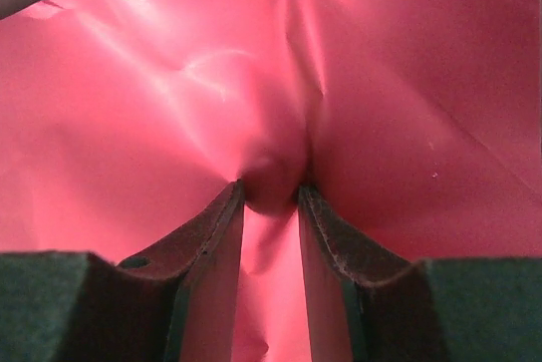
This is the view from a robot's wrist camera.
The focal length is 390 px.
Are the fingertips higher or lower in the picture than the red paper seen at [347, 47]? Lower
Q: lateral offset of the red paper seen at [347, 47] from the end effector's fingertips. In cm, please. Right 2.5 cm
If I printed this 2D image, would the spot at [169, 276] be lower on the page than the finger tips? Yes
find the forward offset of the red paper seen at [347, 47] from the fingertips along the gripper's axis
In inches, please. 1.0 in
